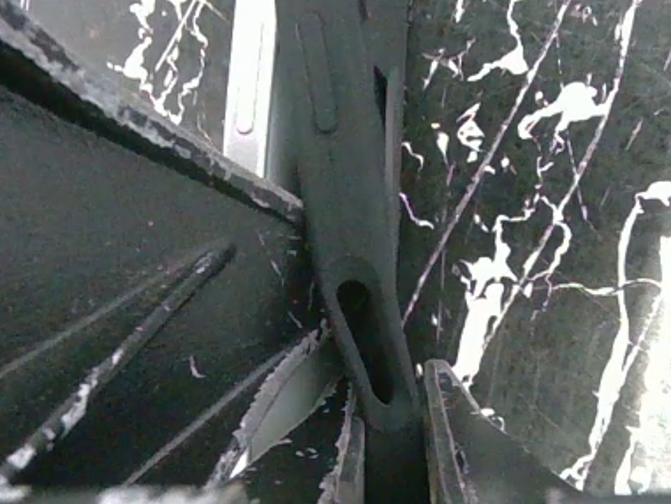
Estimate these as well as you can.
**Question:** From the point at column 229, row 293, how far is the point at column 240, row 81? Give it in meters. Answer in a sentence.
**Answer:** The point at column 240, row 81 lies at a distance from the point at column 229, row 293 of about 0.036 m.

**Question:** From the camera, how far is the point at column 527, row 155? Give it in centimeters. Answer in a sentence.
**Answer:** The point at column 527, row 155 is at a depth of 16.8 cm.

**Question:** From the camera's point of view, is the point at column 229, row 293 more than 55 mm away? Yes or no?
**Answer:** yes

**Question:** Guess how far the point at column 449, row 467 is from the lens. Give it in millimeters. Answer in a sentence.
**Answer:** From the lens, the point at column 449, row 467 is about 88 mm away.

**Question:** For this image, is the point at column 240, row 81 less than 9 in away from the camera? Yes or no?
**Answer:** yes

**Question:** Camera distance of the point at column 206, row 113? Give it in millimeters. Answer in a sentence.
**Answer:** In camera coordinates, the point at column 206, row 113 has a depth of 192 mm.

